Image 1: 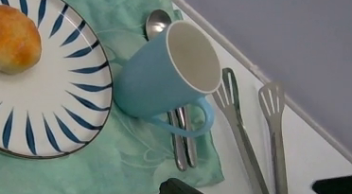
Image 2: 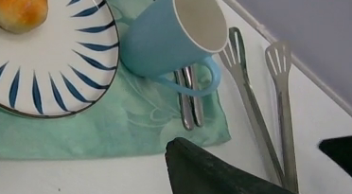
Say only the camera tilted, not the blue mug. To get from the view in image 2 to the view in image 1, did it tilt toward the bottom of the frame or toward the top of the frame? toward the top of the frame
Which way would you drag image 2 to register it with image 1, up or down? down
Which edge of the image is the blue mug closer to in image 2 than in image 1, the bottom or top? top
